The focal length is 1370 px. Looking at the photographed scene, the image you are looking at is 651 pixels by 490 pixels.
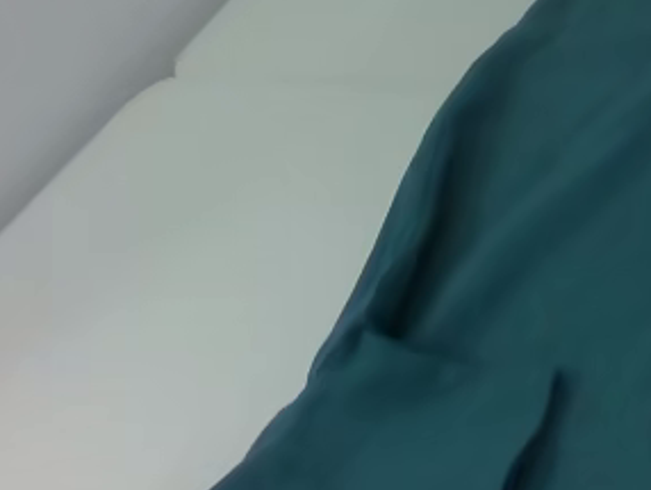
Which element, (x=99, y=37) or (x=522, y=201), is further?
(x=99, y=37)

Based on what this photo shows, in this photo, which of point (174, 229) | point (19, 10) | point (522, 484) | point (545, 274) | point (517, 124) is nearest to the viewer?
point (522, 484)

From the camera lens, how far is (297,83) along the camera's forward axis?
68.4cm

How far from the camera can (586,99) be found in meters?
0.52

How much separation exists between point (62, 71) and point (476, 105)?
32.7 cm

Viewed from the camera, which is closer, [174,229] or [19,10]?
[174,229]

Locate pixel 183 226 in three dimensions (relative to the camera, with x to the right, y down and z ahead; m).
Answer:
(-0.066, -0.009, 0.645)

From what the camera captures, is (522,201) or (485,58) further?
(485,58)

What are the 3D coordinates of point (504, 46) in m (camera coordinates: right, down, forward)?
(0.074, -0.083, 0.569)

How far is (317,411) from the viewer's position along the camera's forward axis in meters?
0.46

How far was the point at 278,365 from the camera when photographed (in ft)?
1.69

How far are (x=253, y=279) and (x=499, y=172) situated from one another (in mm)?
119

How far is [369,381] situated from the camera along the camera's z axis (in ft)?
1.50

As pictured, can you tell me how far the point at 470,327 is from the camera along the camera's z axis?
456 millimetres

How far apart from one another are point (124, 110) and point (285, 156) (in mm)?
191

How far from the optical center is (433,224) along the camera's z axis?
510 mm

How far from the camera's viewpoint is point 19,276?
0.71 m

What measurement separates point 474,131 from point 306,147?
0.359ft

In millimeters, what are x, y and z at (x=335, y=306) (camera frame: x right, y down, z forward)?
(4, 23, 520)

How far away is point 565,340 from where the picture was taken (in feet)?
1.40

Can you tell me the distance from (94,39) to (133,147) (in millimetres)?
91

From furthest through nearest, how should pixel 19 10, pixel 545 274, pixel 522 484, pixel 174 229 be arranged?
pixel 19 10 → pixel 174 229 → pixel 545 274 → pixel 522 484
